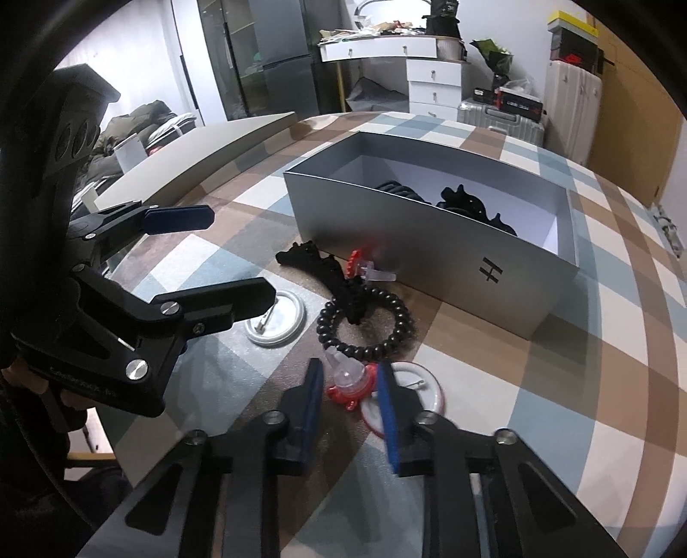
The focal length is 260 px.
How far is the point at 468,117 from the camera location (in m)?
1.029

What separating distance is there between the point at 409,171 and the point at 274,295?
0.547ft

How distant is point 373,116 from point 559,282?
0.510m

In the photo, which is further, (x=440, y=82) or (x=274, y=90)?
(x=274, y=90)

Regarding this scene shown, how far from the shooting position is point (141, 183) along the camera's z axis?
0.308 m

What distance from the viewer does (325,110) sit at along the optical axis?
1.672 meters

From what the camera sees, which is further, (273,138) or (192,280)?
(273,138)

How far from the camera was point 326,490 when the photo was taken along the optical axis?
10.1 cm

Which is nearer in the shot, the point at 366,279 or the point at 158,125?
the point at 366,279

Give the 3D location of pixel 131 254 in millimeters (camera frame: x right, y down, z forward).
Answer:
(-275, -55, 242)

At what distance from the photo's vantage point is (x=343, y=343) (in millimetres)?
142

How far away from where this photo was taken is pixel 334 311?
159mm

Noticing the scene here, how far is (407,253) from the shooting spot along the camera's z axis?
0.150 m

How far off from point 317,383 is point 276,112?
7.922 feet

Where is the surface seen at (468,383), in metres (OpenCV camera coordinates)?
(0.063, 0.046, 0.127)

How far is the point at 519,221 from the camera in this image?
0.176 m

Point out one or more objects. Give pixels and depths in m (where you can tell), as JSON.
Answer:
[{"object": "red-rimmed round badge", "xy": [414, 386]}, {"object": "grey board", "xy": [193, 159], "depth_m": 0.302}, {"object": "black bead bracelet", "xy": [365, 322]}]
